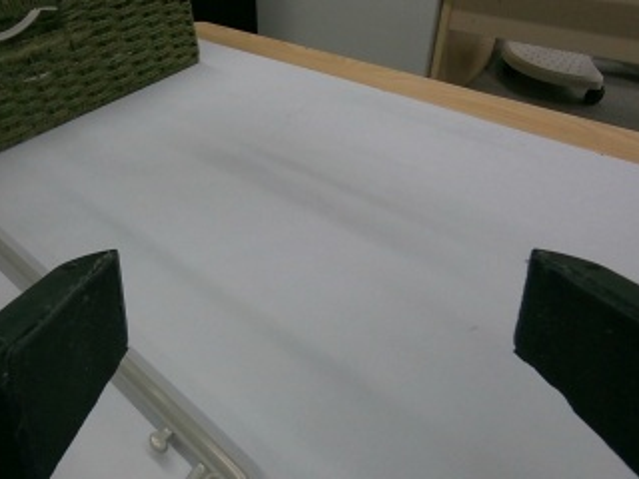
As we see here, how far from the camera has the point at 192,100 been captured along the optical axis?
1.454ft

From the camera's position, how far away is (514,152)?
0.37 meters

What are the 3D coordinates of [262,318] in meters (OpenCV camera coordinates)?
(-0.033, 0.045, 0.249)

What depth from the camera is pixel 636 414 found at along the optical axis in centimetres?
7.5

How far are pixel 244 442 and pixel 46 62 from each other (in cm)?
37.8

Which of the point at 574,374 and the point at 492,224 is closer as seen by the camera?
the point at 574,374

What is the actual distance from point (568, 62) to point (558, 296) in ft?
6.28

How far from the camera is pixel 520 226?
0.31m

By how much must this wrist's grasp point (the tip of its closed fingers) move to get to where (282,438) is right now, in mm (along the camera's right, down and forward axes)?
(-16, 86, 87)

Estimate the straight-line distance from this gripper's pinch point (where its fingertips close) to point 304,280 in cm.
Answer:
15.8

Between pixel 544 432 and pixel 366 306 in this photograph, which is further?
pixel 366 306

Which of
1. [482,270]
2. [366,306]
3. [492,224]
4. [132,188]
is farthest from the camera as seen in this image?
[132,188]

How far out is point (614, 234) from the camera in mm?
302

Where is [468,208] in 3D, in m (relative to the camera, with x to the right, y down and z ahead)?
(0.105, -0.022, 0.320)

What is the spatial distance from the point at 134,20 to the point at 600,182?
445 millimetres

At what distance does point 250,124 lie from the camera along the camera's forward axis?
40.7cm

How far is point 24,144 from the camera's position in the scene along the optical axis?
382 millimetres

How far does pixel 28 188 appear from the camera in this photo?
1.101 feet

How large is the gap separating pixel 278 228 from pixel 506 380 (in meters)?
0.17

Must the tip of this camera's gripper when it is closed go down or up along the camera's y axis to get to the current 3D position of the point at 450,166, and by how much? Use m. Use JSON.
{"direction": "up", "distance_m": 0.065}

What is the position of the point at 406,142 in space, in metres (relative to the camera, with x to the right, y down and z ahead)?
(0.074, -0.084, 0.382)

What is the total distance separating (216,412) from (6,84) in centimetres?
34.7

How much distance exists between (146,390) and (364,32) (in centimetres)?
155.2

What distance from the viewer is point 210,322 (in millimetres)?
246

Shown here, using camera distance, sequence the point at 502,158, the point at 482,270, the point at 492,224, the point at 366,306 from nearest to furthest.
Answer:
the point at 366,306 < the point at 482,270 < the point at 492,224 < the point at 502,158

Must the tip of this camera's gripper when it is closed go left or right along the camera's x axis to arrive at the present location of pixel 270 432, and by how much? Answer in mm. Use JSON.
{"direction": "left", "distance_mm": 22}

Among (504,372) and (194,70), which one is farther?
(194,70)
